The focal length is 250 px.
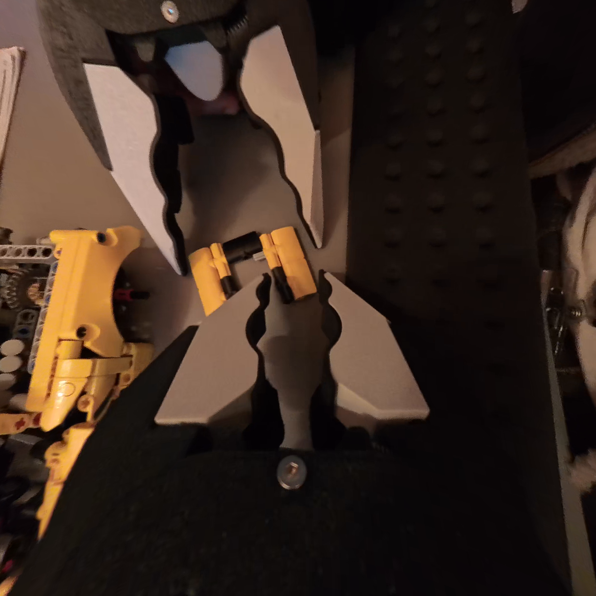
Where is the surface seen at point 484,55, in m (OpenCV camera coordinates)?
(0.117, -0.152, 0.157)

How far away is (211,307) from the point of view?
0.511 ft

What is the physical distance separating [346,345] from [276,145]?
0.361ft

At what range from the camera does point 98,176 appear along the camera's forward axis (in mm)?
186

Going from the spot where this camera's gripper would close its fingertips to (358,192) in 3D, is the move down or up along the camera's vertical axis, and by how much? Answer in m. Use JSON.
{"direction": "up", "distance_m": 0.053}

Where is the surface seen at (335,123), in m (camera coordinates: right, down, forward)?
(0.028, -0.128, 0.184)

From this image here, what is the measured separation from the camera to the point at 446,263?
137 millimetres

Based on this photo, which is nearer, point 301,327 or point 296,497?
point 296,497

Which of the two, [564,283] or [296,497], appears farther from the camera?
[564,283]

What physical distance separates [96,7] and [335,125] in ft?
0.455

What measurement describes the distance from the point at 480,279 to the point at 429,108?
4.42 inches

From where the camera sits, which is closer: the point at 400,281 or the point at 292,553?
the point at 292,553

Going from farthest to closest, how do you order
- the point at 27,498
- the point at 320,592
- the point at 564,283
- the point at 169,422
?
the point at 564,283 > the point at 27,498 > the point at 169,422 > the point at 320,592

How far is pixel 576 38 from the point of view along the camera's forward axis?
0.134 metres

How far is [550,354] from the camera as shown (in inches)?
5.62

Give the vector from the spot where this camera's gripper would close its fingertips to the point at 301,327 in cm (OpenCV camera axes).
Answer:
(0.2, 3.3, 0.5)

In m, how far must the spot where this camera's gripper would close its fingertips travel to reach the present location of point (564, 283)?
0.175

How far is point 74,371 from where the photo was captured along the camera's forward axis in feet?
0.371

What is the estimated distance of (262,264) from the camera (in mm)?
167

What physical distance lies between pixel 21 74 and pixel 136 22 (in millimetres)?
216

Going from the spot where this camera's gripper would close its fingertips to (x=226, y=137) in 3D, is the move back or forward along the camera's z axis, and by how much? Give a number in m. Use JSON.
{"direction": "forward", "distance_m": 0.034}

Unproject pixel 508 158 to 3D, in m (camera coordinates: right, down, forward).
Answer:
(0.120, -0.079, 0.142)

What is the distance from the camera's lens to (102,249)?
0.416 ft

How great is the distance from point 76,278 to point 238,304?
0.084 metres

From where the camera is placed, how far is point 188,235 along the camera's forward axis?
0.174 m

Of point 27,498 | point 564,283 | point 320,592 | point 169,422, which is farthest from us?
point 564,283

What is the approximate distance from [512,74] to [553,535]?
9.52 inches
